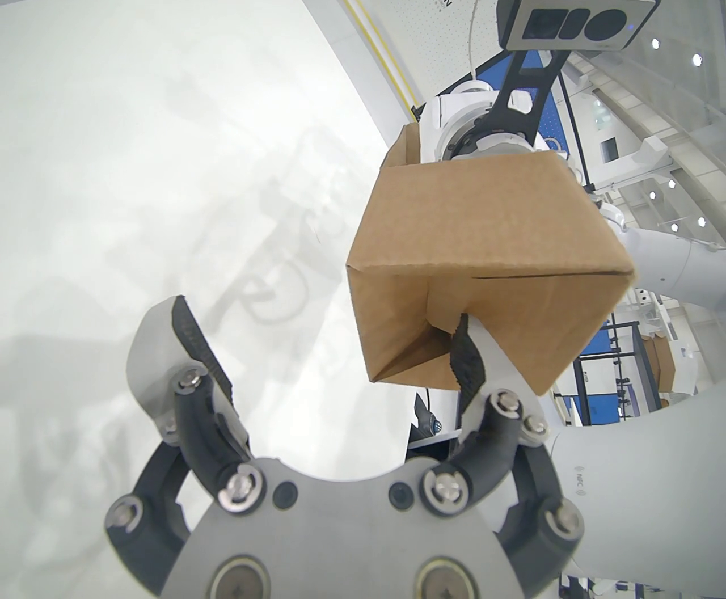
Pixel column 150, row 365 appears at a camera distance of 8cm.
The estimated depth of pixel column 553, row 316 from the camera is 9cm.
From the viewpoint of this photo, pixel column 227, row 28 is 29cm away.
Of pixel column 66, row 252 and pixel column 632, row 167, the camera is closer to pixel column 66, row 252.
The camera sees pixel column 192, row 77 at a depth of 25cm.
From the lens, pixel column 292, row 427 is about 26cm away.
Between pixel column 632, row 167 and pixel column 292, row 427, the distance is 627cm.
